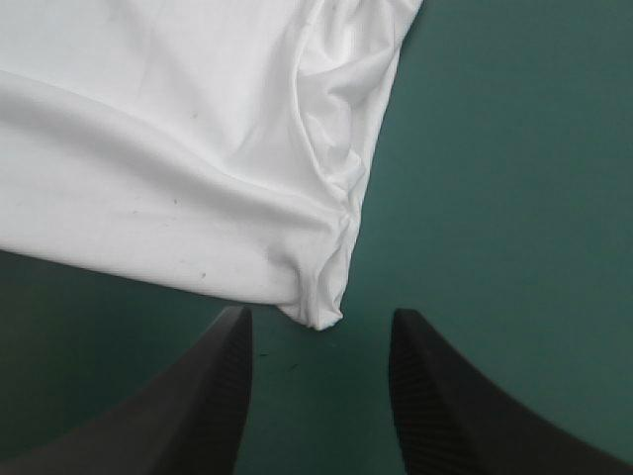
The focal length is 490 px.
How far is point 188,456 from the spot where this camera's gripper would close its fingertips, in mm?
57

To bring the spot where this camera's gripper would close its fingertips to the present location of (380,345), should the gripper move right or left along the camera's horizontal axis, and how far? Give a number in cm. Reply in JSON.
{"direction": "right", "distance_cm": 3.7}

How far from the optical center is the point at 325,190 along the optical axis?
290 mm

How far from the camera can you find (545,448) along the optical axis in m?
0.07

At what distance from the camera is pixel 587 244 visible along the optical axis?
0.972 feet

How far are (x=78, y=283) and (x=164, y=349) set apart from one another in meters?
0.07

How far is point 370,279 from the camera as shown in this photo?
0.986ft

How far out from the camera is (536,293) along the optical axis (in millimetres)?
293

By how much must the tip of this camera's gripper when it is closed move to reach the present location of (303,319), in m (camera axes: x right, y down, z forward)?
(-0.008, 0.029, 0.162)

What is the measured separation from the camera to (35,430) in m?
0.29

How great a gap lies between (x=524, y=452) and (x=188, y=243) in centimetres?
26.5

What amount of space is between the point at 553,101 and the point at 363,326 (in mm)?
188

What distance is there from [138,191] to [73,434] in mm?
264

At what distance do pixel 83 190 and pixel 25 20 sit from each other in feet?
0.45

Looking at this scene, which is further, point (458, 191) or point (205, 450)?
point (458, 191)

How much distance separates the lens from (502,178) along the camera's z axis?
0.31 m

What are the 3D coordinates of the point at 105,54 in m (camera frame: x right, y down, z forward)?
(-0.145, -0.110, 0.340)

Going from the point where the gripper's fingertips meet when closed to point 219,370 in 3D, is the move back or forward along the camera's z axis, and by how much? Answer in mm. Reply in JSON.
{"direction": "back", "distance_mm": 33}

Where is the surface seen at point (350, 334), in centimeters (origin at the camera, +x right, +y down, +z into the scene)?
(2.1, 7.2, 29.4)

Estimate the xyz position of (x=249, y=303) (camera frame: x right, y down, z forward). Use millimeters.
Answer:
(-40, 55, 301)

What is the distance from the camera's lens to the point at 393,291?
0.30 m

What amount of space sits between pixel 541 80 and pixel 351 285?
0.596 feet

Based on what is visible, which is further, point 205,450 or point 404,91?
point 404,91

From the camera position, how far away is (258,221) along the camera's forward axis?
301mm
